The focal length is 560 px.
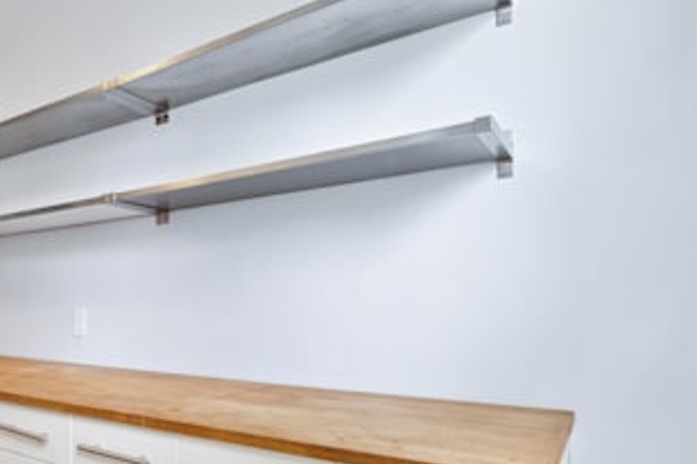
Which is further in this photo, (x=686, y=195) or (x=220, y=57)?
(x=220, y=57)

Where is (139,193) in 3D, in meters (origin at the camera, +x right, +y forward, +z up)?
(-0.72, 1.80, 0.13)

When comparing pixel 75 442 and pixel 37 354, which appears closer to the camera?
pixel 75 442

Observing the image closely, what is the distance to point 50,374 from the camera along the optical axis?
1.84 metres

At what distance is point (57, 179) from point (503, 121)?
75.1 inches

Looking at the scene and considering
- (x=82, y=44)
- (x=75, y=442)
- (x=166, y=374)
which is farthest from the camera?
(x=82, y=44)

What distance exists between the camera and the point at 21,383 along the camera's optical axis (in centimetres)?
157

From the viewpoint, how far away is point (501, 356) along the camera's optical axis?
1.54 metres

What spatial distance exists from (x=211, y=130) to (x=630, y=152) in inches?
49.0

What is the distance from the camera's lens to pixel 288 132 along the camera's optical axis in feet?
6.16

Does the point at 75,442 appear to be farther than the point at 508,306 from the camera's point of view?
No

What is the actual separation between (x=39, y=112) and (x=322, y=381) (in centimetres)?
154

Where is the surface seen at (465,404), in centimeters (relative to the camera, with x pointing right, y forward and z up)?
(28, 153, -45)

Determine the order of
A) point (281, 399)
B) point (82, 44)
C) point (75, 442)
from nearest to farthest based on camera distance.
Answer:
point (75, 442) < point (281, 399) < point (82, 44)

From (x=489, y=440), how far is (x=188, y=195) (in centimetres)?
122

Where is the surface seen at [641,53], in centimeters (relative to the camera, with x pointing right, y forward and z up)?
(61, 152, 39)

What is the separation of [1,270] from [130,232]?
0.99 m

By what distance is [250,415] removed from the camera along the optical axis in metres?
1.26

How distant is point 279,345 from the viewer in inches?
70.7

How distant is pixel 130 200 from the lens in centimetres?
187

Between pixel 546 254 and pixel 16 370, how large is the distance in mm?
1878

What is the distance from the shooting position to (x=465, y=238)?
1617 millimetres

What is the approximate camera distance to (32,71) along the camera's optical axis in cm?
249
